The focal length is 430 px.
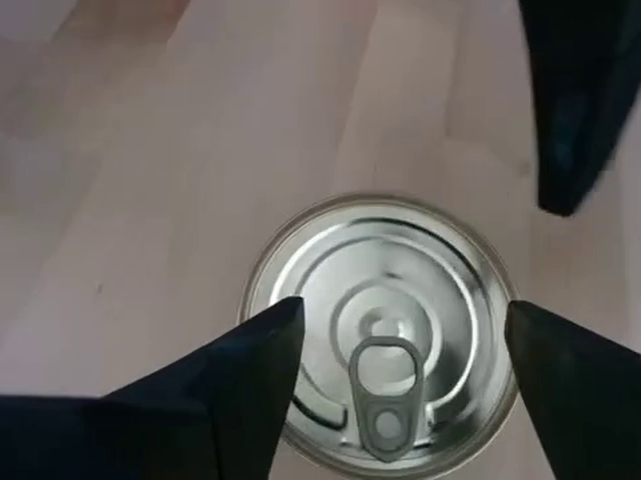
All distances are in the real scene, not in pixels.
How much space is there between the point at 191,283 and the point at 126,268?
25 millimetres

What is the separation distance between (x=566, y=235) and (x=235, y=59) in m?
0.18

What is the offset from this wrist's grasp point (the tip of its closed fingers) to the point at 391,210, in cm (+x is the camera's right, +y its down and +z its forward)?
(0.0, -2.9, 1.8)

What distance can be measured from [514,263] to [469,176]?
0.149ft

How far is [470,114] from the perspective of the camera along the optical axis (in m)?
0.21

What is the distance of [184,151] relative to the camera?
190 mm

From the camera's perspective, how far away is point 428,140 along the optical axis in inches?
7.97

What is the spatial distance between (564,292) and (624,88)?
0.11 metres

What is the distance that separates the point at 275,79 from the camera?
8.27 inches

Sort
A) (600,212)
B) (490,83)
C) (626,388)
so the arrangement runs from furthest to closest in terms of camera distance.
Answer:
(490,83) > (600,212) > (626,388)

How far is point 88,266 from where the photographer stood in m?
0.17

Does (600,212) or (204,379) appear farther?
(600,212)

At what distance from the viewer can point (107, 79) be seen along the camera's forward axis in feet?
0.66

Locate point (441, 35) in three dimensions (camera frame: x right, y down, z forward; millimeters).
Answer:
(66, -112, 231)

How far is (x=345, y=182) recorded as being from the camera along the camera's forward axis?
0.624 ft

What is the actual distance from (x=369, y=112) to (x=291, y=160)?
0.05 metres

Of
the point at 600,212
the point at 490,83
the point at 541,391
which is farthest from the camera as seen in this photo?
the point at 490,83

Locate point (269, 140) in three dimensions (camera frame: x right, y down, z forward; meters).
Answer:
(-0.022, -0.044, 0.196)

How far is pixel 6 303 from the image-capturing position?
0.528ft

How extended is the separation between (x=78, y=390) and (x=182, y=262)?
5.4 centimetres

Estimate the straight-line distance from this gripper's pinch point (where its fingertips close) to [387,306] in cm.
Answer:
1.2

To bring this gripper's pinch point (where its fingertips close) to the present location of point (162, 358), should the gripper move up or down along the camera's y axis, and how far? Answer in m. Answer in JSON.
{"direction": "down", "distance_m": 0.021}

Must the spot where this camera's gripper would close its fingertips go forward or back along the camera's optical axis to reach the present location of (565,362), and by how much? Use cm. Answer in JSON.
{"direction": "back", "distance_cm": 3.3}

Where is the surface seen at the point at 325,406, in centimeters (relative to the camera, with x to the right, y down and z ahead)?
(0.1, 4.4, 11.3)

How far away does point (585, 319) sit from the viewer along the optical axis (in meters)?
0.17

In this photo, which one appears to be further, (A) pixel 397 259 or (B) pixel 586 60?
(A) pixel 397 259

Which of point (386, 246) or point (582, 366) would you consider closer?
point (582, 366)
